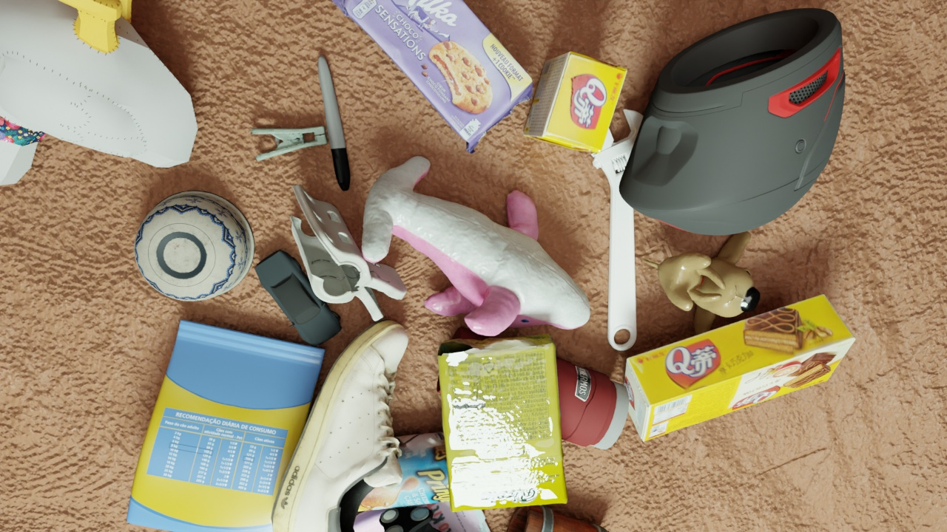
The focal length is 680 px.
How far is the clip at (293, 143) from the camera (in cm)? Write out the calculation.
Edge pixels: (256, 156), (327, 142)
Real size across the view ~ 7.4 cm
Apparent size = sqrt((327 - 256)**2 + (156 - 142)**2) = 72 px
Distance = focal length * real size / apparent size = 680 * 7.4 / 72 = 69.9 cm
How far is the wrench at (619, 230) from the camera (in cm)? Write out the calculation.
Edge pixels: (625, 109), (617, 351)
Real size across the view ~ 27.1 cm
Apparent size = sqrt((625 - 617)**2 + (351 - 109)**2) = 242 px
Distance = focal length * real size / apparent size = 680 * 27.1 / 242 = 76.1 cm
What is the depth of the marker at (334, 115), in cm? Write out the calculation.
Edge pixels: (320, 55), (345, 190)
Real size across the view ~ 14.1 cm
Apparent size = sqrt((345 - 320)**2 + (190 - 55)**2) = 137 px
Distance = focal length * real size / apparent size = 680 * 14.1 / 137 = 70.0 cm
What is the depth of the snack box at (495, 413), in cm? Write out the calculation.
Edge pixels: (502, 338), (502, 508)
Real size across the view ~ 17.3 cm
Apparent size = 508 - 338 = 170 px
Distance = focal length * real size / apparent size = 680 * 17.3 / 170 = 69.2 cm
